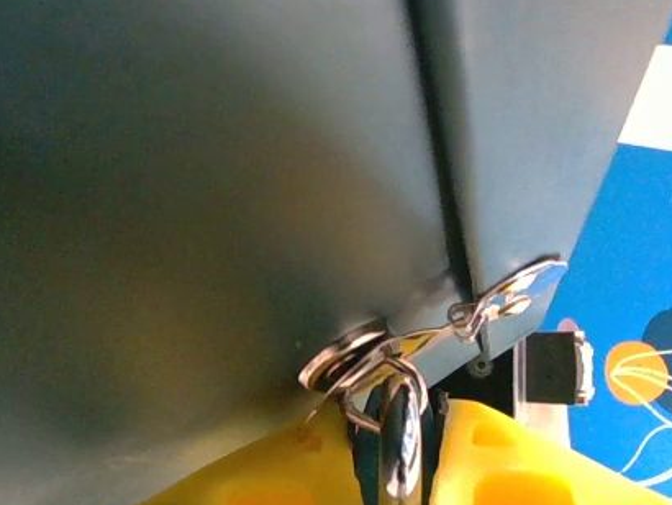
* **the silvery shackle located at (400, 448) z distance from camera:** 7 cm.
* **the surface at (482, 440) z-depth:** 8 cm.
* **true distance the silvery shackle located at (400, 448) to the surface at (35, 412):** 4 cm.
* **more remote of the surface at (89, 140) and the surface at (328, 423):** The surface at (328, 423).
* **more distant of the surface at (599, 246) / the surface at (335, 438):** The surface at (599, 246).
